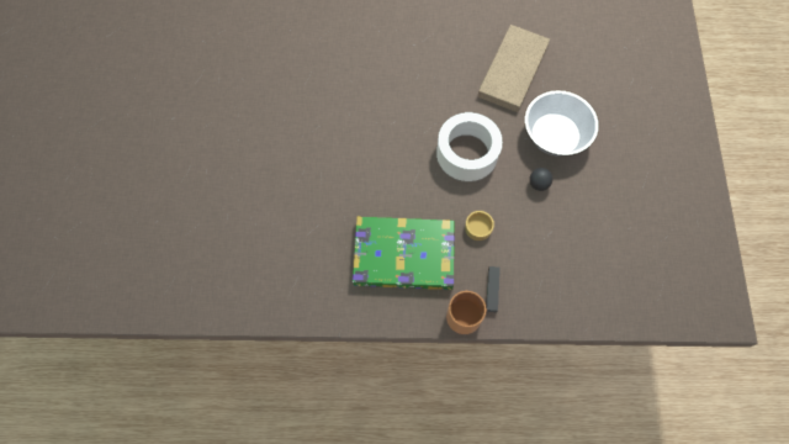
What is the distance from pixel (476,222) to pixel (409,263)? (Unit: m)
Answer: 0.140 metres
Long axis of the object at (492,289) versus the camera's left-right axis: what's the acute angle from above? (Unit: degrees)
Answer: 84°
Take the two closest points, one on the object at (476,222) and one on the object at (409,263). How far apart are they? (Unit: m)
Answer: 0.020 metres
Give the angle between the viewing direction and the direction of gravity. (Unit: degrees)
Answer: 22°
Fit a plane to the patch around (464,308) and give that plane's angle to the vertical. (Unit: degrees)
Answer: 90°
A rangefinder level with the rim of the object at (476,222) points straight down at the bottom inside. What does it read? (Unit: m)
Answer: 0.016 metres
